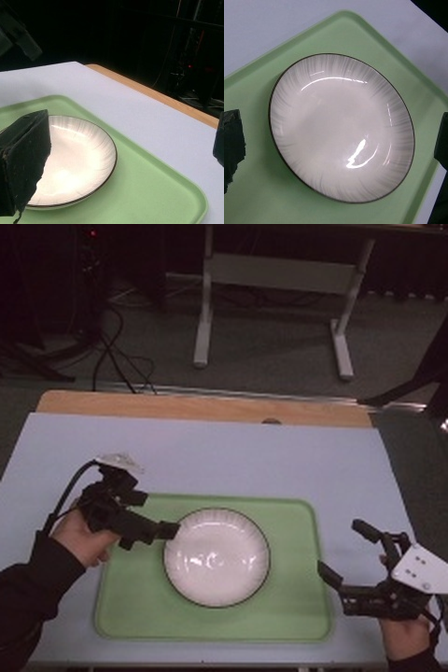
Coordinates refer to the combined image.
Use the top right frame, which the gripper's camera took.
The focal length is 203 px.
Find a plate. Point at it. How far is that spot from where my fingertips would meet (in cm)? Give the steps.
Where the fingertips would meet: at (337, 125), depth ≈ 11.4 cm
Plate: at (342, 126), depth ≈ 25.5 cm
Forward = object depth - fingertip depth = 25.5 - 11.4 = 14.1 cm
Right of the fingertips ≈ 1.8 cm
Down from the fingertips ≈ 1.0 cm
Straight-line distance = sqrt(forward^2 + right^2 + down^2) = sqrt(14.1^2 + 1.8^2 + 1.0^2) = 14.2 cm
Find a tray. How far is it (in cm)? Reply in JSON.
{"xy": [258, 196], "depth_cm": 19.9}
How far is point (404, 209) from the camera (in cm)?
24.3
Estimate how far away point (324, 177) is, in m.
0.22
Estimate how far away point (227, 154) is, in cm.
7.4
